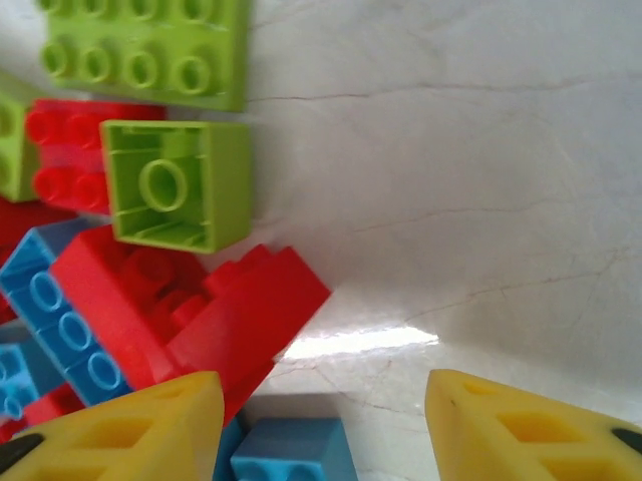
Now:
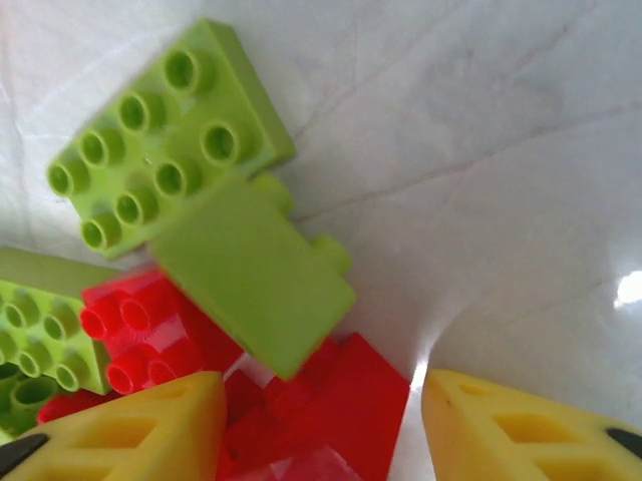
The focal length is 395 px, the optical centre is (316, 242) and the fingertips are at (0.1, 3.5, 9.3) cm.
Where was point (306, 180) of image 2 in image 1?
[252, 71]
